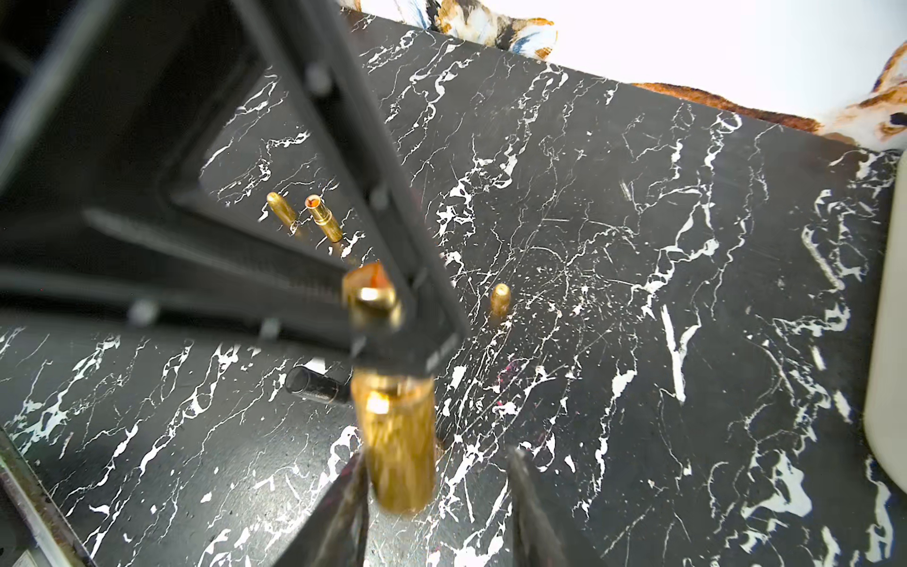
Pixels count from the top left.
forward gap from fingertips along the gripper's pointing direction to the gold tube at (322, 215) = 0.264 meters.
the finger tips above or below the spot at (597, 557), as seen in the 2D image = Above.
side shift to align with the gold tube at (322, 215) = Left by 0.125 meters.
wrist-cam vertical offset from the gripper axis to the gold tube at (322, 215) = Up by 0.001 meters.
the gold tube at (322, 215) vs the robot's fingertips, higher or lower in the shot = Higher.
